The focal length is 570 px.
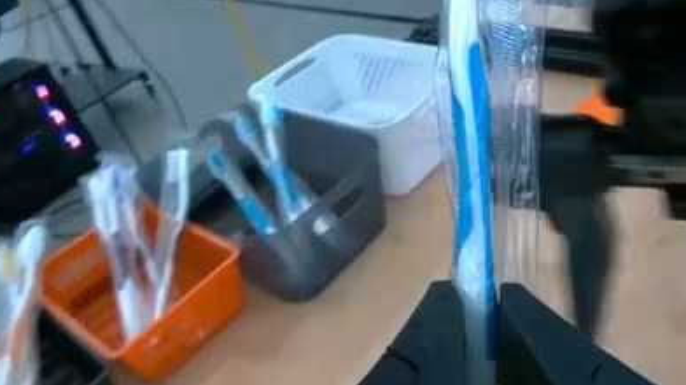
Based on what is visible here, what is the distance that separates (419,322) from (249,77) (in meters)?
3.03

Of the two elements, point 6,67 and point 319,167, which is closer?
point 319,167

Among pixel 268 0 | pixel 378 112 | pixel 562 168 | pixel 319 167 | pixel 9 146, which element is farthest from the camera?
pixel 268 0

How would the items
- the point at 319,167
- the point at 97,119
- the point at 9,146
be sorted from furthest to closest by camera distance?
the point at 97,119 → the point at 9,146 → the point at 319,167

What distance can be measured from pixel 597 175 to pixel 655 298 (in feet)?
0.76

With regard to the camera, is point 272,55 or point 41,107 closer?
point 41,107

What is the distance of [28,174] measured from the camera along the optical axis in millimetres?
2438

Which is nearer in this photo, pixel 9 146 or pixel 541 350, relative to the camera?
pixel 541 350

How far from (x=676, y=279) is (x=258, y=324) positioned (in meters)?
0.32

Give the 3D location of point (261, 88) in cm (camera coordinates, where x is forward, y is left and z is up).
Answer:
(60.3, 8.0, 10.7)

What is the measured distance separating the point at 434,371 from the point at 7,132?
2649 mm

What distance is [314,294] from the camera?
0.46 metres

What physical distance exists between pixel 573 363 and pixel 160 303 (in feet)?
1.37

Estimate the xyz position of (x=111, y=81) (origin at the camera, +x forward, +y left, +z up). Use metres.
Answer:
(3.131, 1.174, 0.571)

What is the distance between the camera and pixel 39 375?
0.42 metres

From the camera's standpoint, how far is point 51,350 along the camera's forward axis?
18.26 inches

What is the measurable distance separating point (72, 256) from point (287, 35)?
3.06 metres

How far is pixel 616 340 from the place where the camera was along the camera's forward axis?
35.3 cm

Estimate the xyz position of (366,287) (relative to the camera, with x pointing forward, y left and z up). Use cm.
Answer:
(45.4, -2.0, -7.6)

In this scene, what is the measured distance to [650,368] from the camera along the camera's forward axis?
1.085ft

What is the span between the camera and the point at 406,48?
1.960ft

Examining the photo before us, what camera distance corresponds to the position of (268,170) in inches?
21.03

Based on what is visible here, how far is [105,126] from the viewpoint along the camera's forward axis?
2.92m
